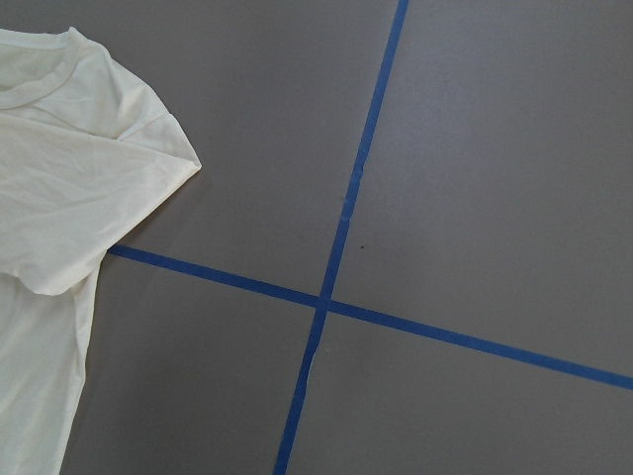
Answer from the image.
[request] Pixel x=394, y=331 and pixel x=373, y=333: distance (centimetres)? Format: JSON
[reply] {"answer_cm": 2}
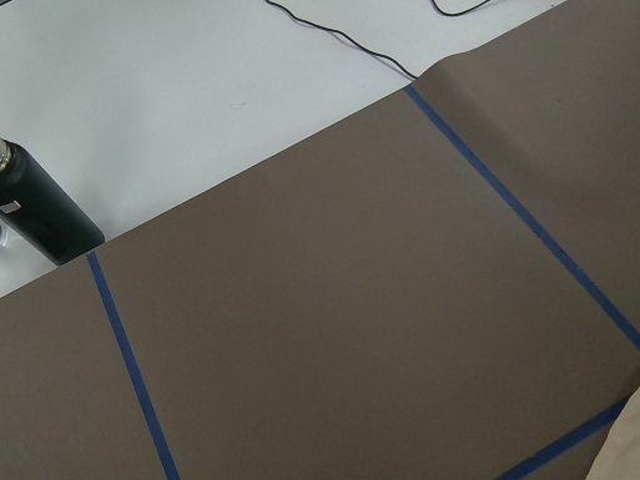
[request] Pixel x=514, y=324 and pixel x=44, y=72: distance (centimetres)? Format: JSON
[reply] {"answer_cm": 82}
